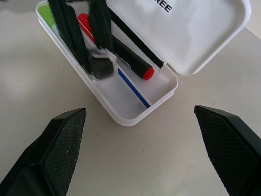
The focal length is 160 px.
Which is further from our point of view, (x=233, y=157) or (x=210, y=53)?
(x=210, y=53)

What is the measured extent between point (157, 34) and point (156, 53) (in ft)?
0.074

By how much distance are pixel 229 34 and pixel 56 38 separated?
0.182m

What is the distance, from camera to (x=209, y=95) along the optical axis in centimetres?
20.4

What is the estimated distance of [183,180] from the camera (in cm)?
15.4

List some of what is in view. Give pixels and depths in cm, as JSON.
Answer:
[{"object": "small dark marker", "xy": [101, 67], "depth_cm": 12.7}, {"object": "red marker", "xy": [134, 64], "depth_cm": 18.9}]

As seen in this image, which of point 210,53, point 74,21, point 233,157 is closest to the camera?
point 233,157

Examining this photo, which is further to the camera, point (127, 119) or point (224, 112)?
point (127, 119)

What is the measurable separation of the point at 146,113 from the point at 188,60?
78mm

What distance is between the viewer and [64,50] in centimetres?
18.9

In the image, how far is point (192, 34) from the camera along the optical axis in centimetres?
16.9

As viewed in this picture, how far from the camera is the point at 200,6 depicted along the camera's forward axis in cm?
15.0

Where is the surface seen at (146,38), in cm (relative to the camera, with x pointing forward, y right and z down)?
(20.9, 2.3, -7.8)

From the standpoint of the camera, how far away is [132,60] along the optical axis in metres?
0.189

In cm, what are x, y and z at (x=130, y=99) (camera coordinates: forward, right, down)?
(19.2, 0.3, 0.2)

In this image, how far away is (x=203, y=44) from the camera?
0.543 ft

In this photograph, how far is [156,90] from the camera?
7.88 inches

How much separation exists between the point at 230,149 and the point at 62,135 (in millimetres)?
71
